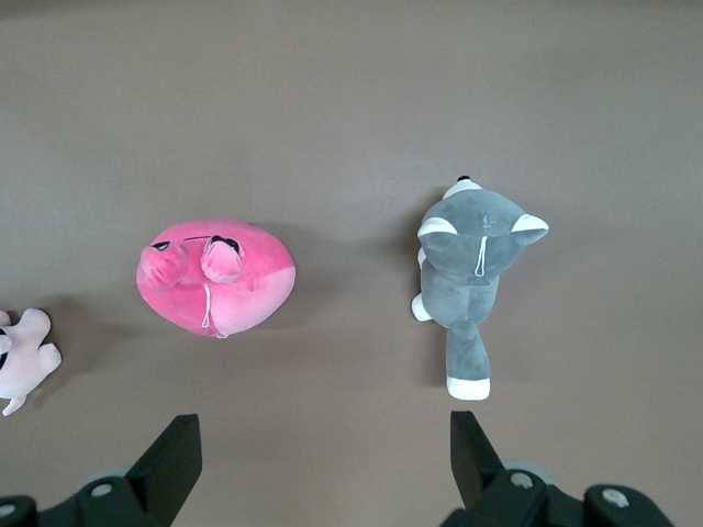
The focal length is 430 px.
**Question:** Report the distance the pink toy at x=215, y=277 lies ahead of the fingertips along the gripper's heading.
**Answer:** Approximately 27.0 cm.

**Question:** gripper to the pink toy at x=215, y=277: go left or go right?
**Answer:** Left for the pink toy at x=215, y=277.

